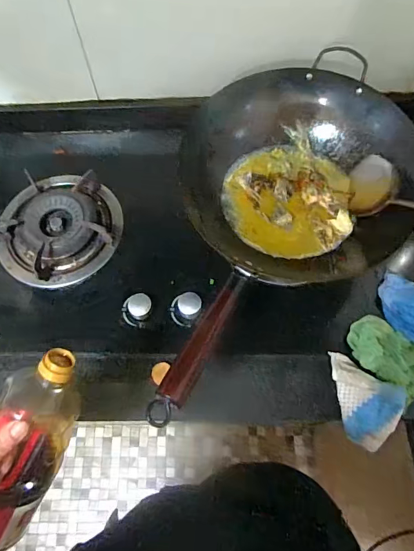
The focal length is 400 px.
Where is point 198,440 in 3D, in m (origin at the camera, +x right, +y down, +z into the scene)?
(-0.028, 0.522, 1.292)

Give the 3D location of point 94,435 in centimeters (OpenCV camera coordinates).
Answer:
(-37.0, 52.7, 132.6)

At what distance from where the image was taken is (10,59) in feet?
2.462

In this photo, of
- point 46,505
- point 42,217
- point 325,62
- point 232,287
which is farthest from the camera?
point 46,505

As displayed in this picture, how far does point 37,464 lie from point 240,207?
443 millimetres

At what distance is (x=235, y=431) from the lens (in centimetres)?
129.4

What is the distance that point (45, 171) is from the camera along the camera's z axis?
0.822 m

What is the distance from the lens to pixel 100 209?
714 mm

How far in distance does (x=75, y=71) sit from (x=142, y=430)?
1.069m

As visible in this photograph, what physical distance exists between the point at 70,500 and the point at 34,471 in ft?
3.257

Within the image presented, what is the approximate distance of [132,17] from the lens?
626mm

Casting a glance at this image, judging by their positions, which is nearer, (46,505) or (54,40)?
(54,40)

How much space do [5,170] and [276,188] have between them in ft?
1.834

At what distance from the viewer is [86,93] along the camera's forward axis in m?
0.799

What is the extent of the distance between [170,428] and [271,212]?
0.933 metres

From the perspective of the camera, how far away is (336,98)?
64.8 centimetres

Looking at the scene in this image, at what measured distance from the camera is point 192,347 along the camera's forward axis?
0.455m

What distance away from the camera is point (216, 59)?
0.684 meters

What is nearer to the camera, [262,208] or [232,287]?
[232,287]

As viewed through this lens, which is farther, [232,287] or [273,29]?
[273,29]

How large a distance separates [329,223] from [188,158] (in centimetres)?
25.5

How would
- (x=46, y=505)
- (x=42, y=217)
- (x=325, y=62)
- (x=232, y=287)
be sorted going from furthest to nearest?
(x=46, y=505), (x=42, y=217), (x=325, y=62), (x=232, y=287)

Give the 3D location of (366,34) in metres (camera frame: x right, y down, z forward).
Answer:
(0.272, -0.414, 0.684)
